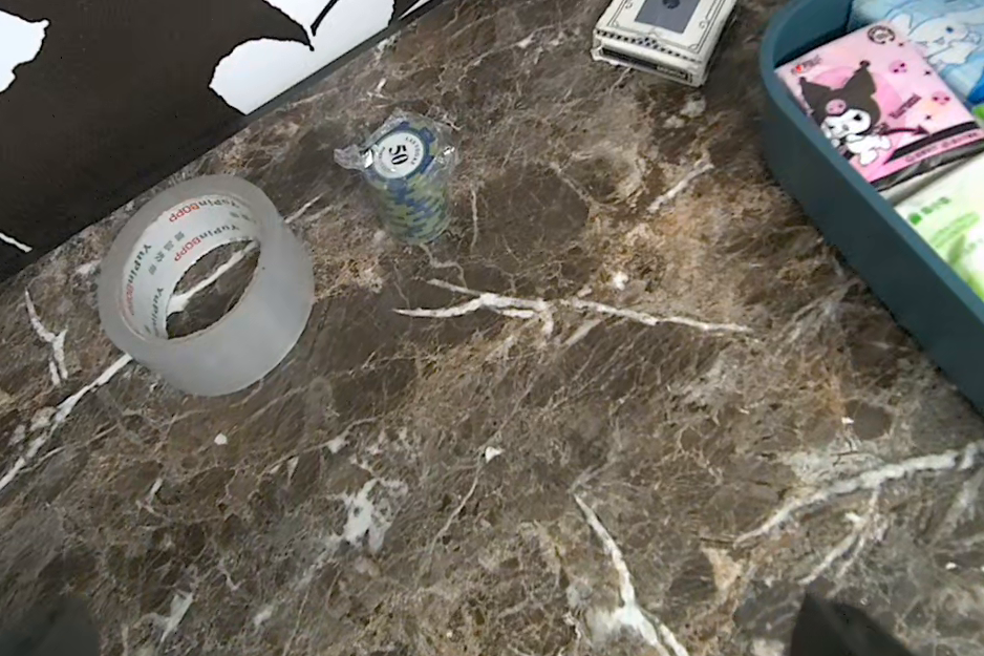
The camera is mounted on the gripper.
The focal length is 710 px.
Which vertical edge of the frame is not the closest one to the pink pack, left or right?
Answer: left
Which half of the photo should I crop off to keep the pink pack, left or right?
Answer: left
